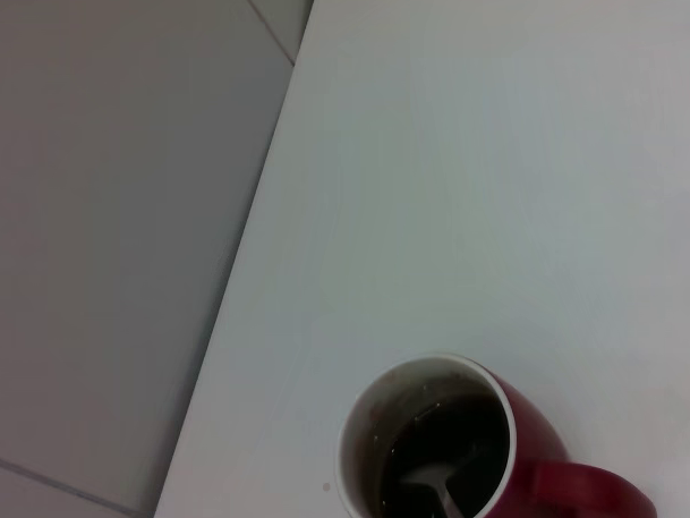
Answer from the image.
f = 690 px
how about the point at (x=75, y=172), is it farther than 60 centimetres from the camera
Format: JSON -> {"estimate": false}
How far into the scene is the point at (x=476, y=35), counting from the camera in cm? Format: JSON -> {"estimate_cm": 52.9}
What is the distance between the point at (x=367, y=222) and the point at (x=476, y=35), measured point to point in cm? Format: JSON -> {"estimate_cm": 17.2}
